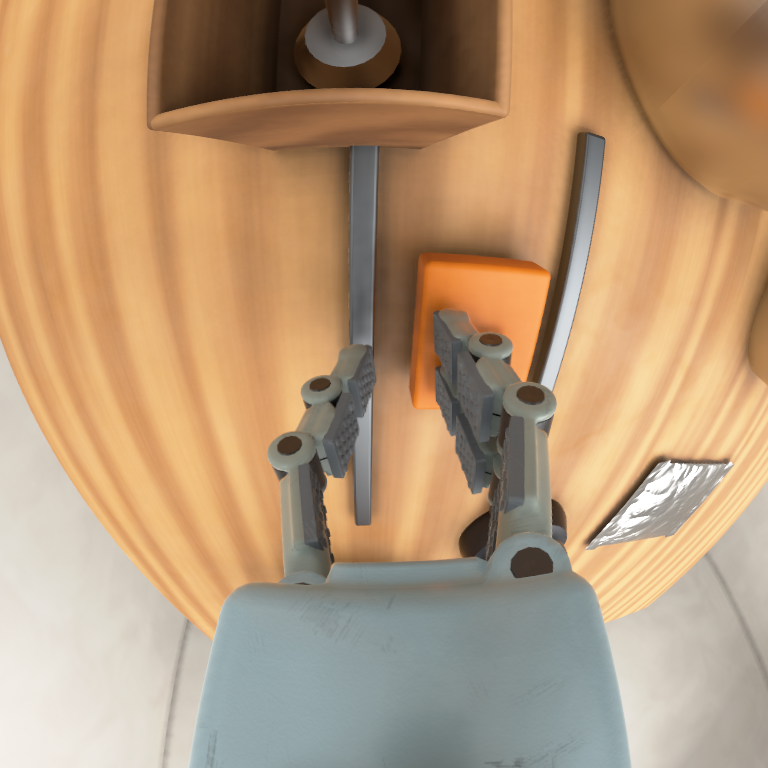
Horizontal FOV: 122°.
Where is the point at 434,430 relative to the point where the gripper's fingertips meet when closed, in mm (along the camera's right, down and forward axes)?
(22, 34, 70)

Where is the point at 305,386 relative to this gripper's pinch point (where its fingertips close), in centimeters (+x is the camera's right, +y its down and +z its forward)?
(-3.6, 0.6, -1.9)

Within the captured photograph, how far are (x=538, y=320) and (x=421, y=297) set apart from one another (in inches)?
2.12

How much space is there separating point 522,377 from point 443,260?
69mm

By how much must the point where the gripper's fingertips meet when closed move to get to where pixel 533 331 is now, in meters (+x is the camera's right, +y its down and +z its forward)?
(0.059, -0.018, 0.005)

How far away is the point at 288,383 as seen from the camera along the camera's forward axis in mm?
191

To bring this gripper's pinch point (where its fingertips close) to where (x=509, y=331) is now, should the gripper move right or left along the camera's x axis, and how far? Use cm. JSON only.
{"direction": "right", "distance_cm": 4.7}

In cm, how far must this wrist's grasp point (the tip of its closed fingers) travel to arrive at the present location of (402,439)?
8.2

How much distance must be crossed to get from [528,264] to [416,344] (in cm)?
6.2

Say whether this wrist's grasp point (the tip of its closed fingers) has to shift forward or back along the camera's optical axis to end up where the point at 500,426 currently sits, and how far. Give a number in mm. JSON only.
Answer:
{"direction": "back", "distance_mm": 49}

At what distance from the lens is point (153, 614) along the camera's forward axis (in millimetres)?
1192

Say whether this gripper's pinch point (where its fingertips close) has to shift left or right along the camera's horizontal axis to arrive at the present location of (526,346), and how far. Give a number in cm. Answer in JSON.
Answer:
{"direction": "right", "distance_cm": 5.6}

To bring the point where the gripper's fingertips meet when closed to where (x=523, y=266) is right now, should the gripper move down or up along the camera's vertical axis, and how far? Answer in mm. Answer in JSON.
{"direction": "up", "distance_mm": 44}

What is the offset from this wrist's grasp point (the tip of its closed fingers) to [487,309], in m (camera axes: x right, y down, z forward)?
(0.035, -0.026, -0.001)

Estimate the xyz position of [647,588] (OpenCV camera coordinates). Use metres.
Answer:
(0.513, 0.398, 0.488)

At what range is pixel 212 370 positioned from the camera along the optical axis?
0.603 ft

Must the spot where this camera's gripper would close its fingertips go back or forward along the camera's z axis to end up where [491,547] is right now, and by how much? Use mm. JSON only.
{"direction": "back", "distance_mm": 61}

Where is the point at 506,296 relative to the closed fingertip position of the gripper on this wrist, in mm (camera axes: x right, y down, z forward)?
(43, -31, -4)

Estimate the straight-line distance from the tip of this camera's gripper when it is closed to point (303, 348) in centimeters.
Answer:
6.2

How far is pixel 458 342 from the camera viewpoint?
117mm
